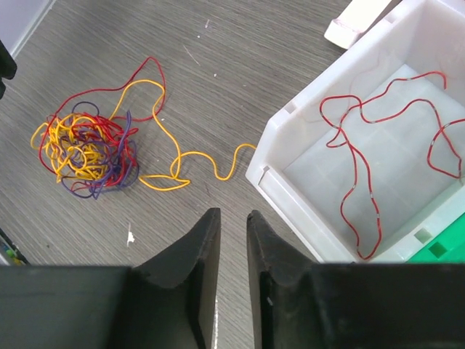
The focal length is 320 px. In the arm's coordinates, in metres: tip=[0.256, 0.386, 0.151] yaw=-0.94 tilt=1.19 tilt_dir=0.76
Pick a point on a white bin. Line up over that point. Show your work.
White bin: at (437, 34)
Spot straight below the gripper: (280, 242)
Gap right in the image: about 0.128 m
Gap up in the image: about 0.133 m
Image right, in the arm's axes = (cos(yaw), sin(yaw)) = (cos(-0.94), sin(-0.94)) = (0.590, -0.808)
Image up, in the arm's axes = (-sin(yaw), cos(yaw)) = (0.808, 0.590)
Move = gap right * image right + gap up * image up = 0.128 * (0.590, -0.808) + 0.133 * (0.808, 0.590) = (0.183, -0.025) m
Target = tip + move = (0.256, 0.386) + (0.183, -0.025) = (0.439, 0.361) m
Length of the move = sqrt(0.183^2 + (-0.025)^2) = 0.185 m
Already lined up (within 0.02 m)? 0.185 >= 0.02, so no
